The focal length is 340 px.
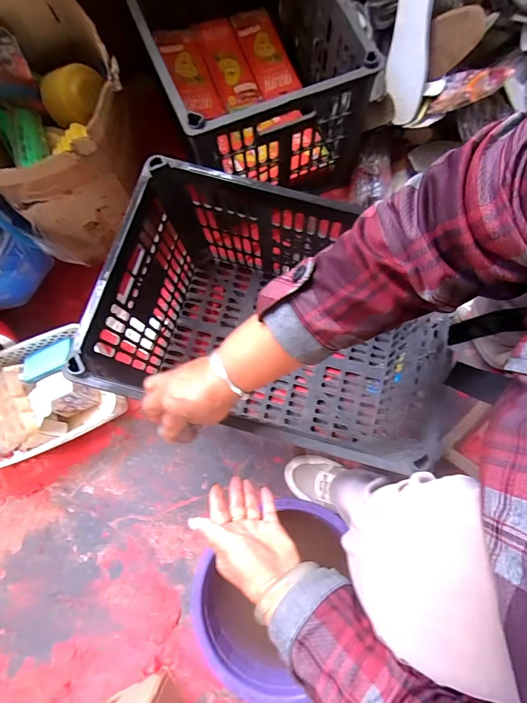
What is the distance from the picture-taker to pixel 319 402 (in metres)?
0.690

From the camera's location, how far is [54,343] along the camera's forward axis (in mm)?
696

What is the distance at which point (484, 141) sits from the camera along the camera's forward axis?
8.24 inches

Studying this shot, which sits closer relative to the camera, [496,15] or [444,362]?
[444,362]

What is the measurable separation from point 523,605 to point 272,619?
0.737ft

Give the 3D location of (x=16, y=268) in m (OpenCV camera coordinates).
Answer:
(-0.432, -0.144, 0.650)

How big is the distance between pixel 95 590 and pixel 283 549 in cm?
50.0

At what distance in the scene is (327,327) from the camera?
29.4cm

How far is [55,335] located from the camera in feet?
2.262

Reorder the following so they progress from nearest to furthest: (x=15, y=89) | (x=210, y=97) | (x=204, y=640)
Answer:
(x=204, y=640)
(x=15, y=89)
(x=210, y=97)

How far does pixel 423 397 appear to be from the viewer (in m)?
0.461

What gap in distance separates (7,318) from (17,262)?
0.168 meters

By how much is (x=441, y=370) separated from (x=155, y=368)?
0.522m

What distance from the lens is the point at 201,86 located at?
0.801 metres

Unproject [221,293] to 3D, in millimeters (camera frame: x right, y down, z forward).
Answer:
(-84, -124, 759)

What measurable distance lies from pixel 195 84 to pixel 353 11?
1.188ft

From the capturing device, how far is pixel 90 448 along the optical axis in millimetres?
720

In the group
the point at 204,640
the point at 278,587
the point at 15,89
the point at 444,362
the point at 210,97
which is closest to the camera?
the point at 278,587

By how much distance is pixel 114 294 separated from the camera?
0.510 metres

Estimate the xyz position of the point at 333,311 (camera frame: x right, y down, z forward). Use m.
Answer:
(0.063, -0.034, 0.289)

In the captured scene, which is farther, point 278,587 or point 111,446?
point 111,446

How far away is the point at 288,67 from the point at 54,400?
86.9 centimetres

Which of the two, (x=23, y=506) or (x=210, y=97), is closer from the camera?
(x=23, y=506)
